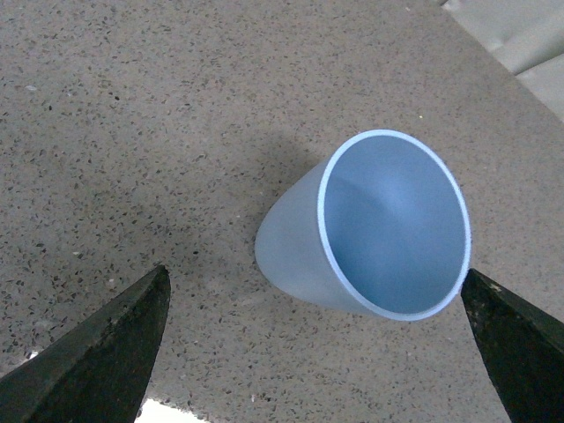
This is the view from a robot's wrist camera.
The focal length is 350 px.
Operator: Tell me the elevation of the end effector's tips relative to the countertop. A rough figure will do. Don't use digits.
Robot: One hundred nineteen millimetres.
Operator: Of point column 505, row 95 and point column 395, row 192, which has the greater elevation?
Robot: Point column 395, row 192.
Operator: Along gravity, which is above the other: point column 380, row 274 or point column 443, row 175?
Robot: Point column 443, row 175.
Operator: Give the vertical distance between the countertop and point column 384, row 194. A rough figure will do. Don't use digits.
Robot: Sixty-nine millimetres.
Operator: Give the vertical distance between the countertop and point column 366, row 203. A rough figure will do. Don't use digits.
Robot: Fifty-five millimetres.
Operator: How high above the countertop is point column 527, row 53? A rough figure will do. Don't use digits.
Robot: Twenty-one millimetres.
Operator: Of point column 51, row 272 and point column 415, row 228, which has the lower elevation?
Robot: Point column 51, row 272.
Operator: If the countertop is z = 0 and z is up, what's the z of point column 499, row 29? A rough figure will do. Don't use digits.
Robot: Twenty-one millimetres.
